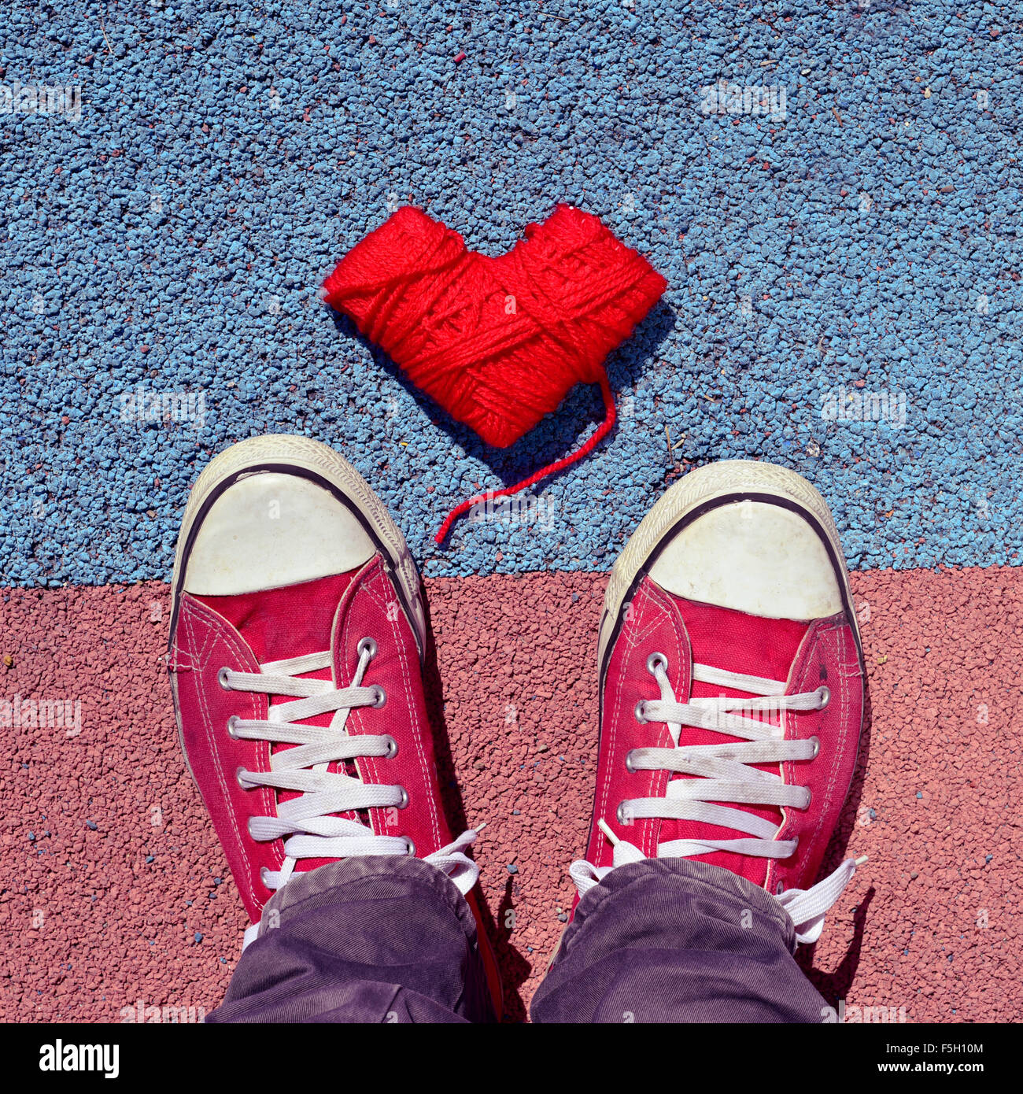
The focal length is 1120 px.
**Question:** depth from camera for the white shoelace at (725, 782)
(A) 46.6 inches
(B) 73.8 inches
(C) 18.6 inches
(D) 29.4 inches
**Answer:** (C)

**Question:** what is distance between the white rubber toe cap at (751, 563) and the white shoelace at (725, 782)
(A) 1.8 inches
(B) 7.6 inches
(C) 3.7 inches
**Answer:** (C)

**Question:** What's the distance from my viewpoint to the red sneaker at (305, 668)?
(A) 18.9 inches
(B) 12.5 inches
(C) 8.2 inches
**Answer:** (A)

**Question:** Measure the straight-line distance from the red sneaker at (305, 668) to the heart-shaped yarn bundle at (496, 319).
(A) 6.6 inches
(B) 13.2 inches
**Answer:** (A)

